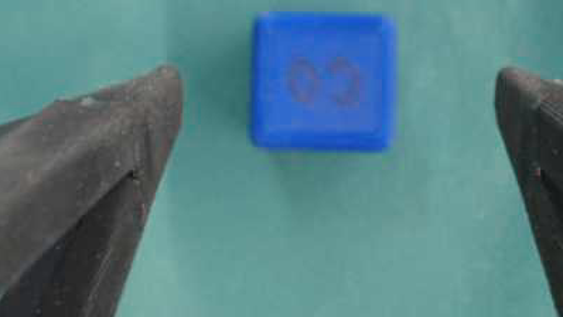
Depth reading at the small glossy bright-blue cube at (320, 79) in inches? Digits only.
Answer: 9.7
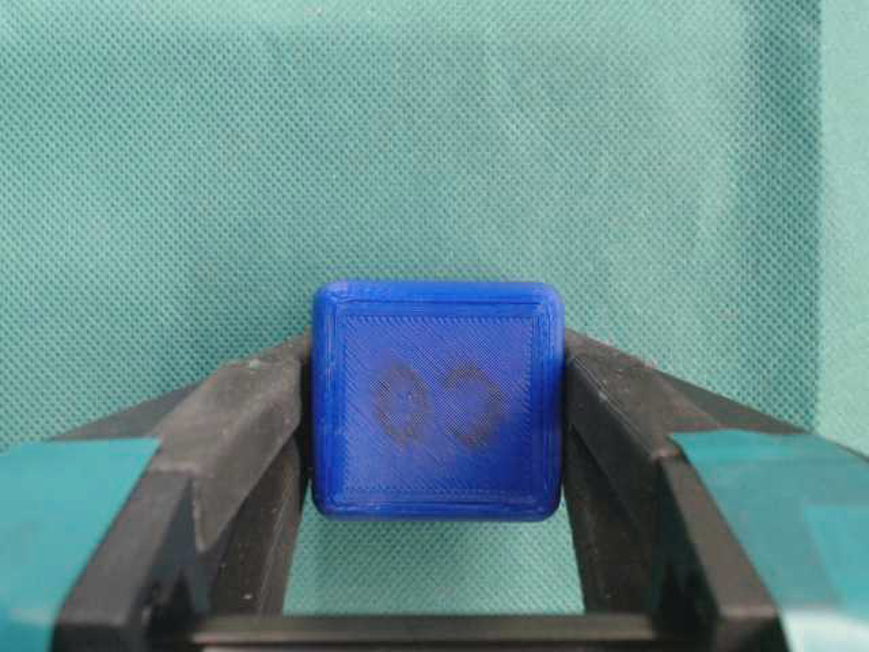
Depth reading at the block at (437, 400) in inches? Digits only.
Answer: 5.4
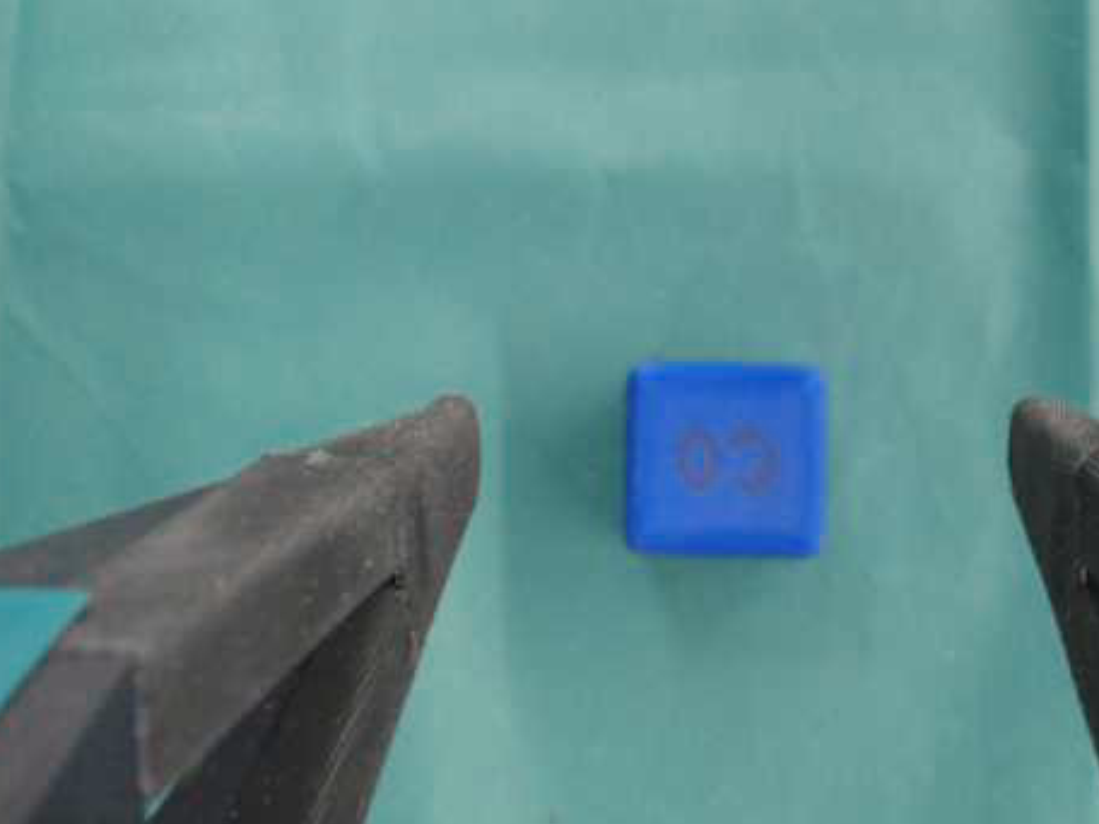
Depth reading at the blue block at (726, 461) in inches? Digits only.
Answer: 11.9
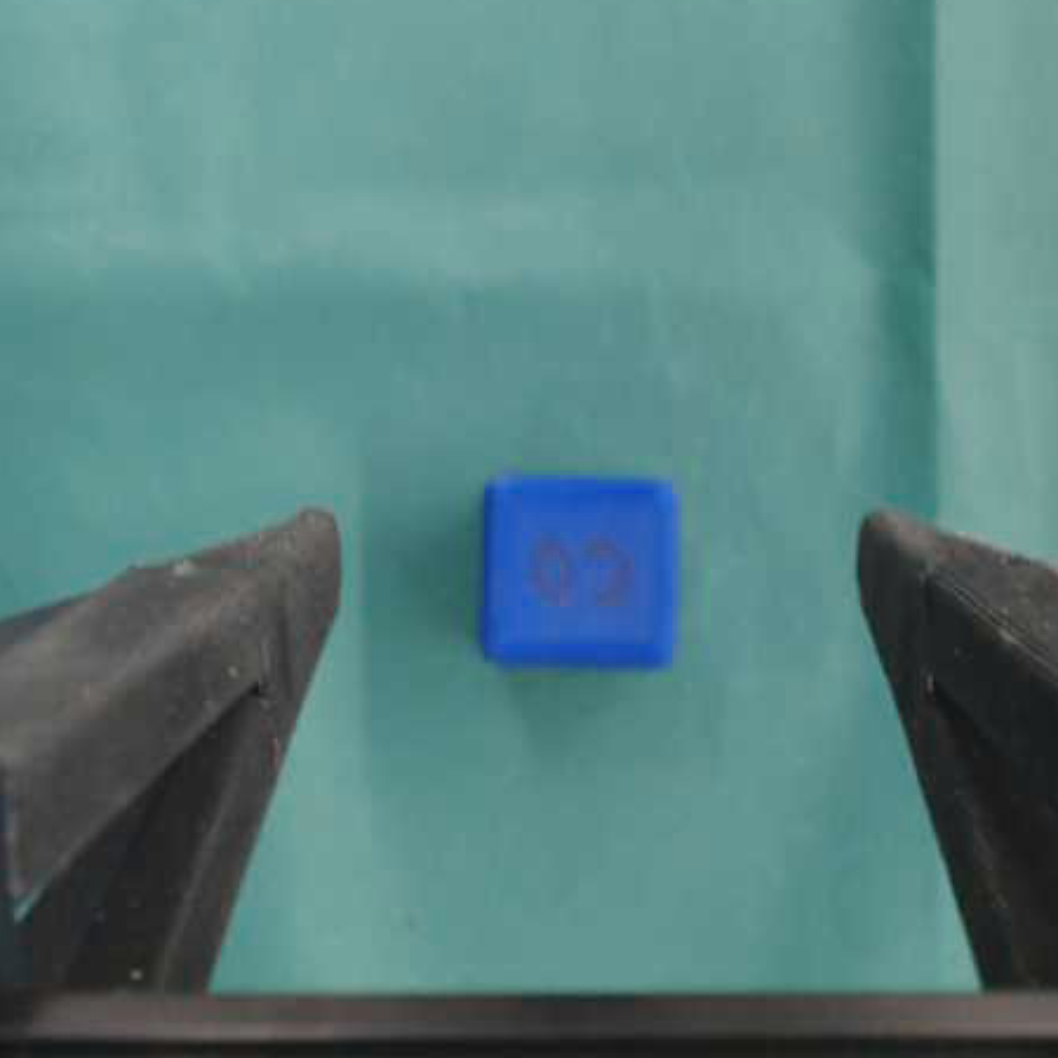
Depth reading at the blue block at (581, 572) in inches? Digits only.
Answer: 11.8
